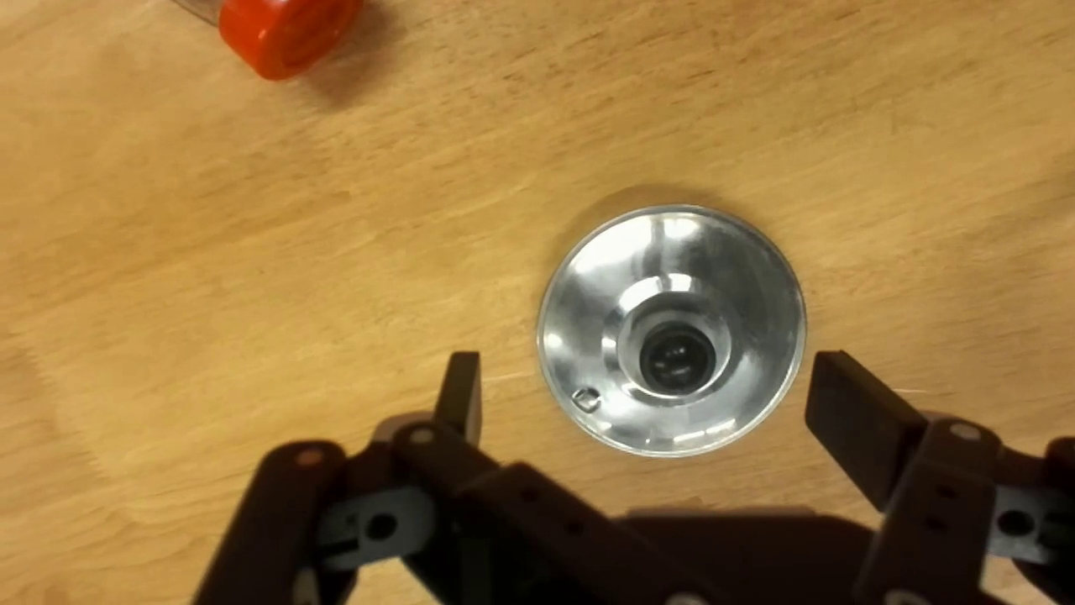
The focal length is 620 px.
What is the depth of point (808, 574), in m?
0.083
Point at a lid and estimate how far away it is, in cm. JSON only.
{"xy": [281, 32], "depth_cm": 17.7}
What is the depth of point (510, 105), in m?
0.214
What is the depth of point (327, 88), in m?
0.215
